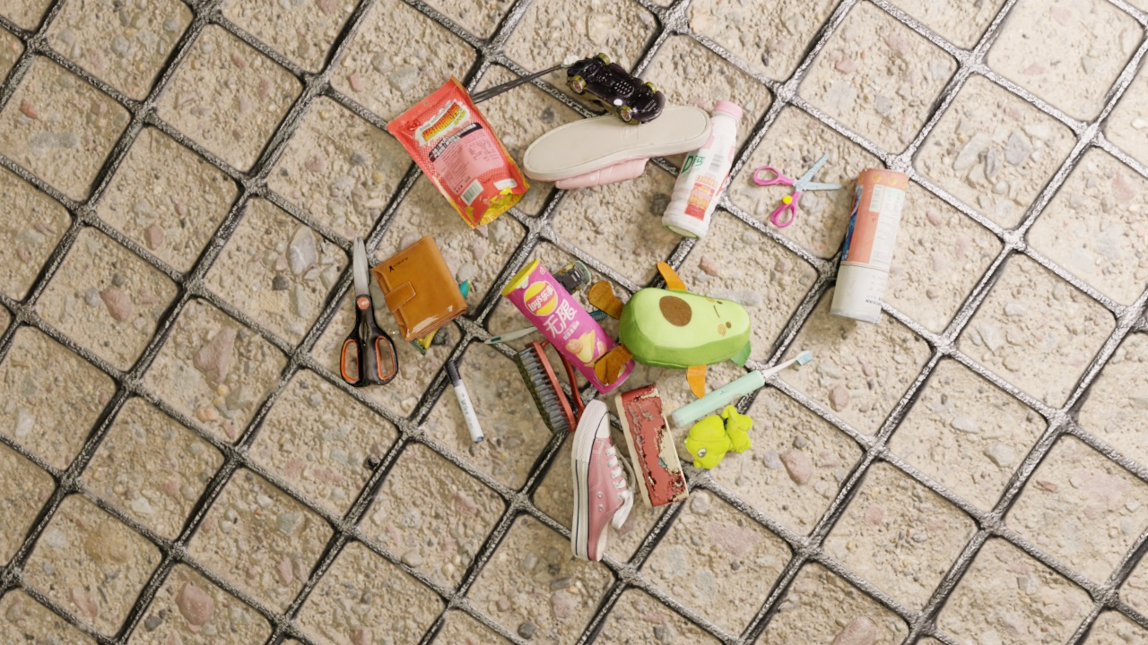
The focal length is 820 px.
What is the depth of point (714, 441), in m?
1.20
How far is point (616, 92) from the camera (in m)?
1.16
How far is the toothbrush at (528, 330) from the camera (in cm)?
122.9
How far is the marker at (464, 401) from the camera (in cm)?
123.7
